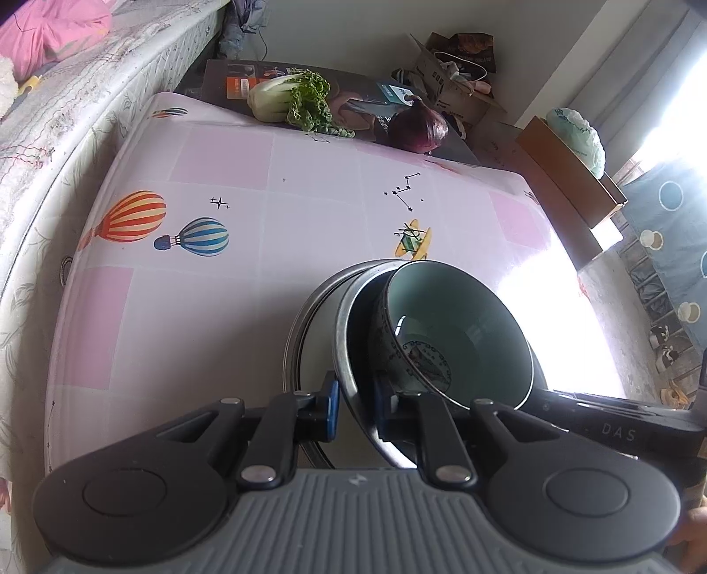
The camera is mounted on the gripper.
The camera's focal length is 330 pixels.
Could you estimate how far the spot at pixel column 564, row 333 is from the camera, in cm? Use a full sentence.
The z-distance from the camera to the spot at pixel column 564, row 333 is 35.6 centimetres.
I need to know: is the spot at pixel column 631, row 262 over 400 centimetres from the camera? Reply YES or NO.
NO
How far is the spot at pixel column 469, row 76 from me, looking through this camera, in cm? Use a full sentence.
From where the picture was taken, the spot at pixel column 469, row 76 is about 122.7 centimetres away.
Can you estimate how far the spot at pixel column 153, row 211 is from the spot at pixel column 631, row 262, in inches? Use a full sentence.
The segment joining the spot at pixel column 631, row 262 and the spot at pixel column 153, row 211 has a length of 106.6 inches.
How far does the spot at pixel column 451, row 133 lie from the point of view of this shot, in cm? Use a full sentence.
Measured from the camera, the spot at pixel column 451, row 133 is 64.3 centimetres away.
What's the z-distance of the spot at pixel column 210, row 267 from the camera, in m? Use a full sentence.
The spot at pixel column 210, row 267 sits 0.239 metres from the camera.
